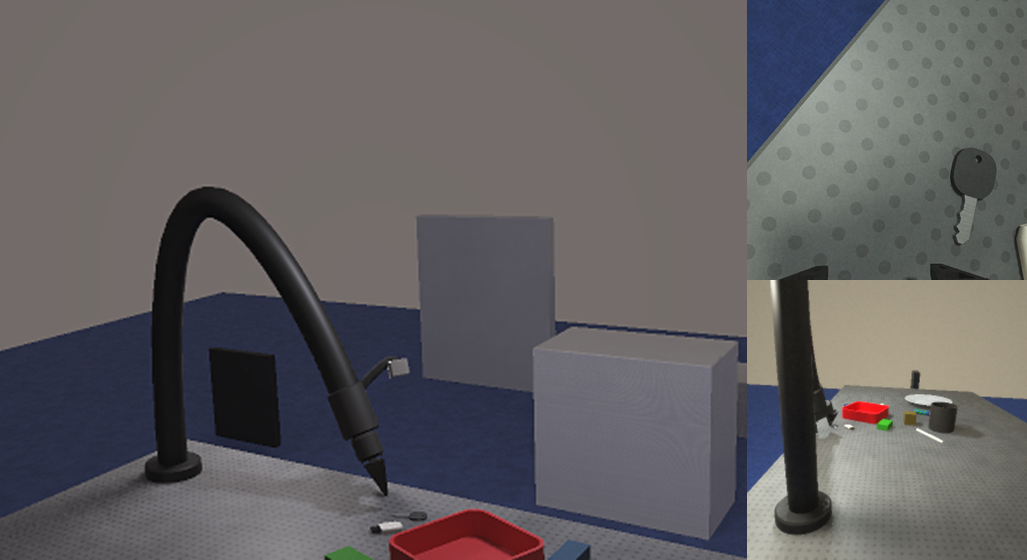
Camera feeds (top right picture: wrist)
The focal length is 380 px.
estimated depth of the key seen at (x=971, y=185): 18.8cm
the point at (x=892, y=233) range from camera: 17.4cm
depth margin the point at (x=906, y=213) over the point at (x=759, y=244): 2.4cm
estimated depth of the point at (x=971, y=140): 19.5cm
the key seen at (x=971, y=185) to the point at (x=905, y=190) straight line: 3.4cm
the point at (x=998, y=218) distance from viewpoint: 19.5cm
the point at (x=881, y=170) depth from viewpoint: 17.6cm
